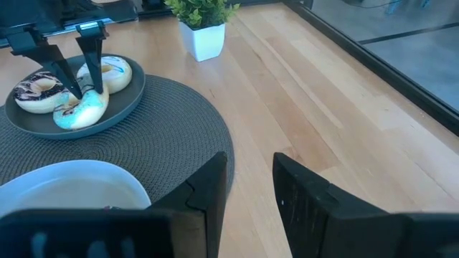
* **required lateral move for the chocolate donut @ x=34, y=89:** left
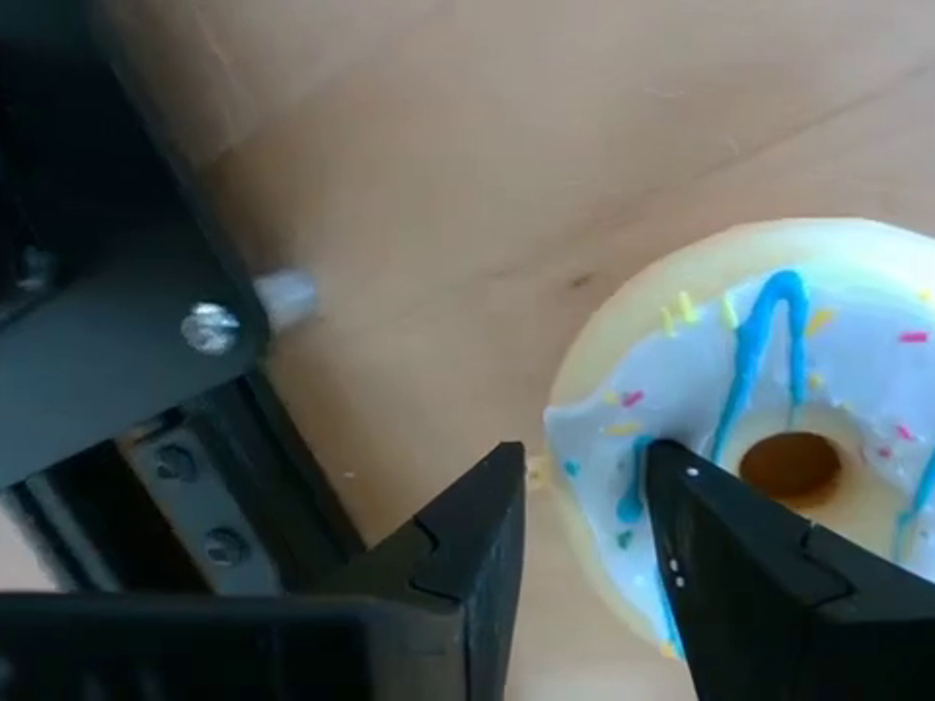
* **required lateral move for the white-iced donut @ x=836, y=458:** right
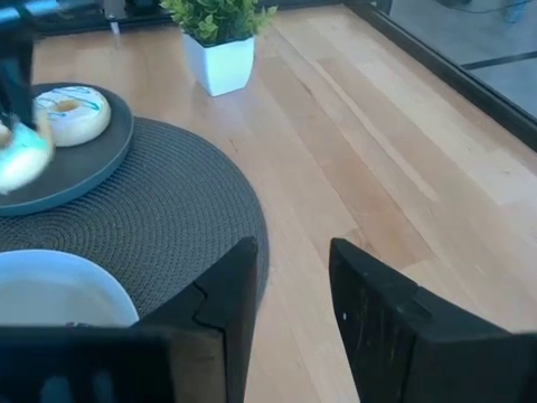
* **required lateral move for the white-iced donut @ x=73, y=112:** left
